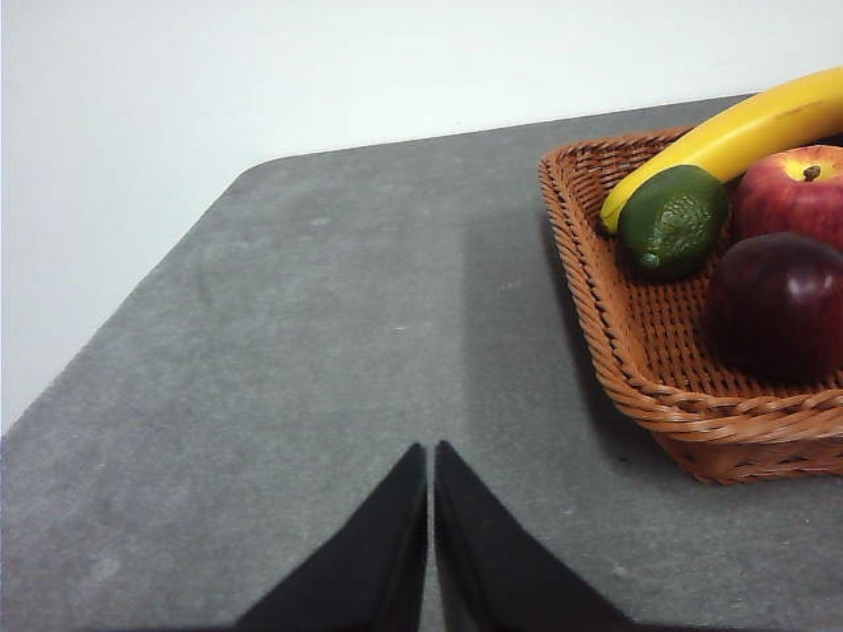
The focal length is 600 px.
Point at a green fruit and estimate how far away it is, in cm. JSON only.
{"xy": [675, 216], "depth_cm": 32.8}
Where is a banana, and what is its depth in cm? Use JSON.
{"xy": [800, 111], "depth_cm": 35.9}
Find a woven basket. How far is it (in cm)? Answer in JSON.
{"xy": [733, 427], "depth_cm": 19.6}
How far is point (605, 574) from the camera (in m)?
0.222
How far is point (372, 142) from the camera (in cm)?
70.5
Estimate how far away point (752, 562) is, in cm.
21.7
